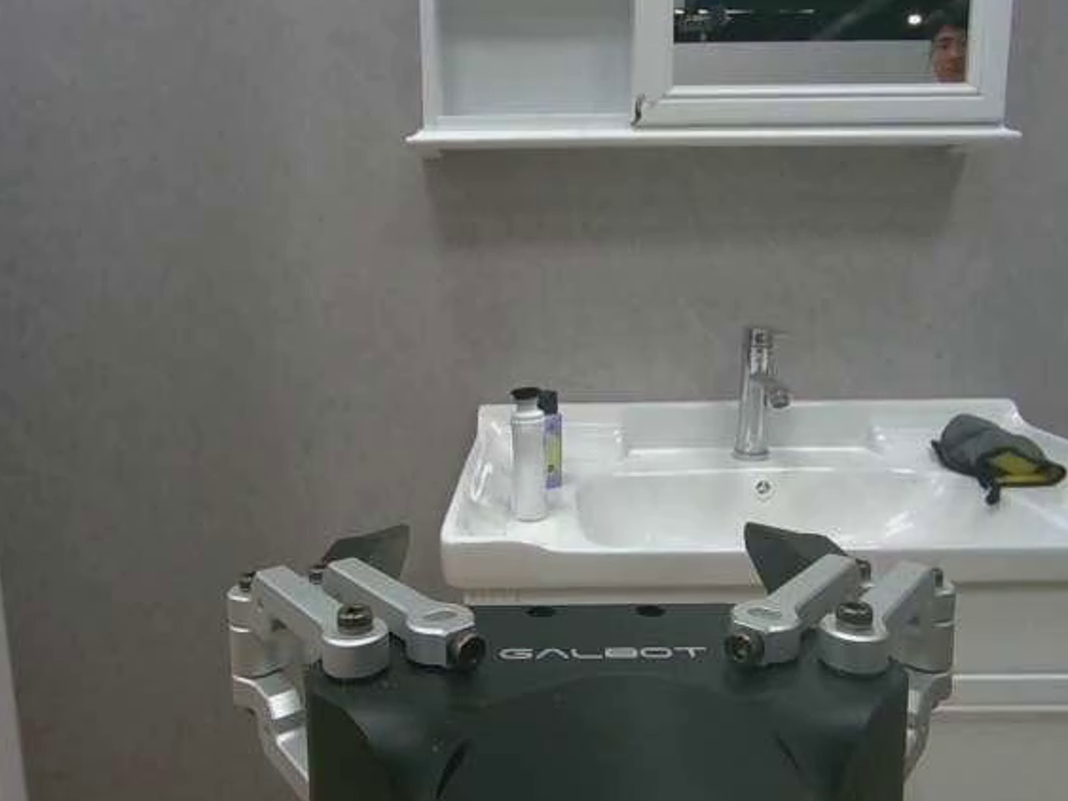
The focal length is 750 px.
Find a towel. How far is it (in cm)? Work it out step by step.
Location: (996, 454)
Edge pixels: (950, 422), (1029, 487)
Apparent size = sqrt((1029 - 950)**2 + (487 - 422)**2) = 102 px
Actual size ~ 13.5 cm
Distance from the camera = focal length * actual size / apparent size = 750 * 13.5 / 102 = 99.3 cm
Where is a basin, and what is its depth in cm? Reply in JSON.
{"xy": [803, 502], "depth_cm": 103.0}
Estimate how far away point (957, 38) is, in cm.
97.5
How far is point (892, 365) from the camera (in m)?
1.13
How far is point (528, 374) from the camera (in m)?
1.13
